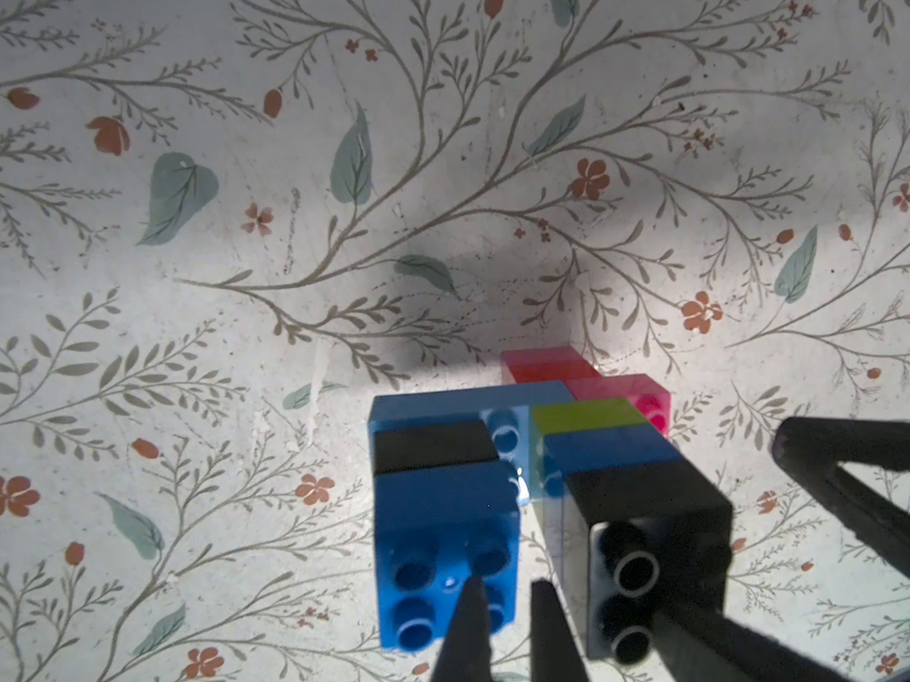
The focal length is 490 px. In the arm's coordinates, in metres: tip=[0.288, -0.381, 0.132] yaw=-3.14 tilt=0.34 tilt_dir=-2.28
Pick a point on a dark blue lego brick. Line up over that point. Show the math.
Dark blue lego brick: at (448, 515)
Where the gripper would land: (510, 563)
Gap right in the picture ≈ -0.013 m
Gap up in the picture ≈ 0.011 m
Picture right, in the arm's axes = (cos(yaw), sin(yaw)) = (cos(-3.14), sin(-3.14)) = (-1.000, -0.002)
Picture up, in the arm's axes = (-sin(yaw), cos(yaw)) = (0.002, -1.000)
Move = gap right × picture right + gap up × picture up = -0.013 × (-1.000, -0.002) + 0.011 × (0.002, -1.000) = (0.013, -0.011) m
New position = tip + move = (0.288, -0.381) + (0.013, -0.011) = (0.301, -0.392) m
Distance to move = √(0.013² + (-0.011)²) = 0.017 m
Lined up already (within 0.02 m)? 0.017 < 0.02, so yes
